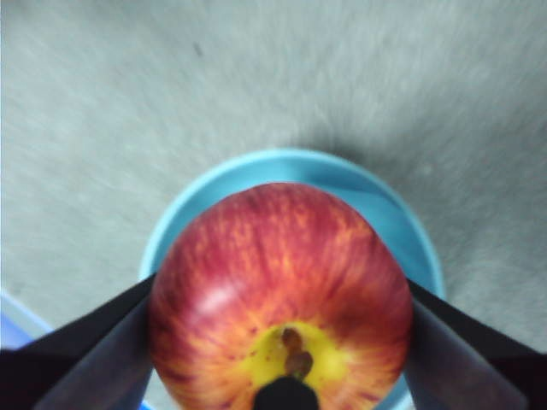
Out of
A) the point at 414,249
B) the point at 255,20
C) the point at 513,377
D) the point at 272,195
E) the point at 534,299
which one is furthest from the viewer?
the point at 255,20

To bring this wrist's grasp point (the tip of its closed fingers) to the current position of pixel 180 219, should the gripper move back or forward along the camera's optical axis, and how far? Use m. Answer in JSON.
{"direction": "forward", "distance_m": 0.027}

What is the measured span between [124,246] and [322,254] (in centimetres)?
17.0

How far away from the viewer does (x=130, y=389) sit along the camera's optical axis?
0.324 feet

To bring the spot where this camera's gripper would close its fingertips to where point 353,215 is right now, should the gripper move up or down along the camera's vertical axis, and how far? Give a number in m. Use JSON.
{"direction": "up", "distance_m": 0.023}

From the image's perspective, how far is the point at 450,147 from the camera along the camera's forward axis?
200mm

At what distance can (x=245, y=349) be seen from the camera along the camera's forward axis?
3.21 inches

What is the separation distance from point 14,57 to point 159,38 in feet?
0.305

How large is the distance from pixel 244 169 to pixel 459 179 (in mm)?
114

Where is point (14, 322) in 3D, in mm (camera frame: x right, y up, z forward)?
(-159, -71, 230)

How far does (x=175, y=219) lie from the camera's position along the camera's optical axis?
0.519 ft

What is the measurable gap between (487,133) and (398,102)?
0.155 feet

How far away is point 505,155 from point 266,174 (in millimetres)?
124

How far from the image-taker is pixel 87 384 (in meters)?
0.080

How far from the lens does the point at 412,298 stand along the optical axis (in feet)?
0.335

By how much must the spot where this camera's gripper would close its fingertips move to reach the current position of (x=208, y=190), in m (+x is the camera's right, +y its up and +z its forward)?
(-0.030, 0.031, 0.027)

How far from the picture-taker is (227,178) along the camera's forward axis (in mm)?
161

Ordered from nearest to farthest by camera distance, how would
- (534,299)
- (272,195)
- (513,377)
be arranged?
(513,377)
(272,195)
(534,299)

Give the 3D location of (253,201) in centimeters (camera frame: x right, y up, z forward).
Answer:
(-0.6, 0.1, 9.0)

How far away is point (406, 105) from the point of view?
0.203 meters

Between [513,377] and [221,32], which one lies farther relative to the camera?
[221,32]

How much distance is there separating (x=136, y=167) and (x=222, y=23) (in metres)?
0.095

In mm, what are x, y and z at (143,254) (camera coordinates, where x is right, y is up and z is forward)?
(-78, -29, 220)

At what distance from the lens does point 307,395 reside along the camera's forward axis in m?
0.063

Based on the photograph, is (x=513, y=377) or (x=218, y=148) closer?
(x=513, y=377)

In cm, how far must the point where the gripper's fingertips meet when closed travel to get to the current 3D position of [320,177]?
5.7

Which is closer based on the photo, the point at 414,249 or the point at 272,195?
the point at 272,195
